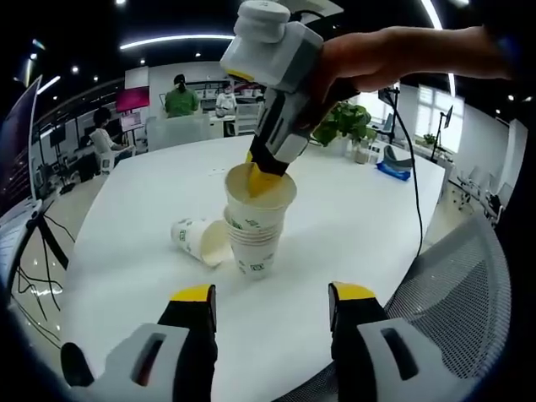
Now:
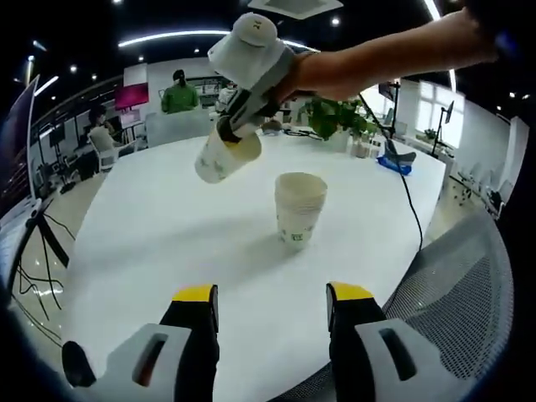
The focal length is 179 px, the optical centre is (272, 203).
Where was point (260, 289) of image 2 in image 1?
[259, 293]
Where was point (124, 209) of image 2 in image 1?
[124, 211]
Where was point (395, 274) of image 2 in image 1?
[394, 278]
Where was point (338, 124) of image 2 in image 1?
[338, 130]
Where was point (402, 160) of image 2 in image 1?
[401, 165]
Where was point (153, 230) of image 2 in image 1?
[153, 233]
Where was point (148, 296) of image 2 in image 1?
[147, 299]
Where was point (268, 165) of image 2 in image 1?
hidden
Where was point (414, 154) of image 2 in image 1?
[413, 159]
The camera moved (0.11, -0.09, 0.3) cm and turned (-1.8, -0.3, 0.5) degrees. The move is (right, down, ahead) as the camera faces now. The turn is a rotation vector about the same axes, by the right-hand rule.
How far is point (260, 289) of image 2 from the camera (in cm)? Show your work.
In image 1: (259, 293)
Lens distortion: too large to triangulate
Depth ≈ 22.7 cm
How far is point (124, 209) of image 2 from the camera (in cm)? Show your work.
In image 1: (124, 211)
Lens distortion: too large to triangulate
Depth ≈ 36.0 cm
